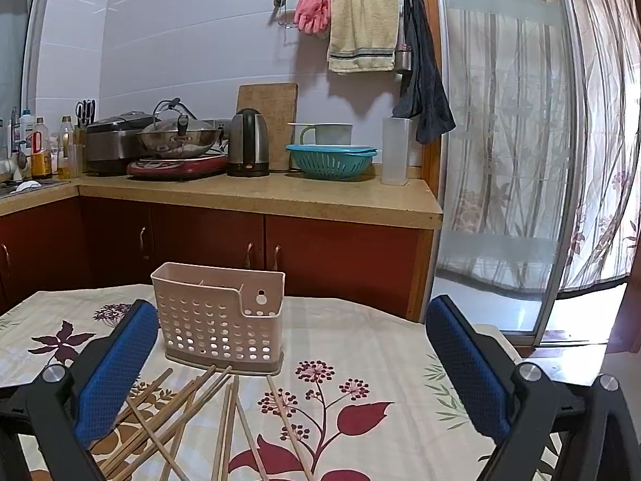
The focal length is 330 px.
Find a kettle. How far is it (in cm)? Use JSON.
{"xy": [249, 134], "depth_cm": 107.0}
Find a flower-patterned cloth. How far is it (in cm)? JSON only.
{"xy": [395, 454], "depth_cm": 29.3}
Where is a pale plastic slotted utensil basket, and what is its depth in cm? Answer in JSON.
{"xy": [219, 317], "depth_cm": 42.6}
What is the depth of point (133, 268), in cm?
99.0
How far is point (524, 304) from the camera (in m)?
1.29
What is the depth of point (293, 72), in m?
1.26
